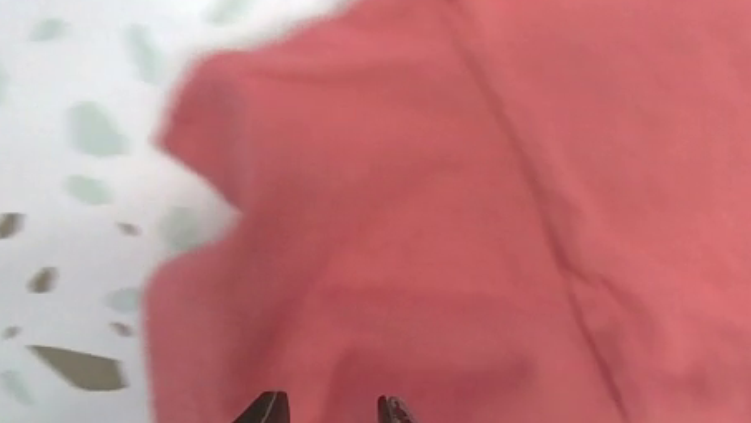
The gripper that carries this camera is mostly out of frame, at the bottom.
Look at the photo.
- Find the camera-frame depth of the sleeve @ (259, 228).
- 7.9 inches
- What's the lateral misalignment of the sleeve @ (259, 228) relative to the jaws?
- left by 1.0 inches
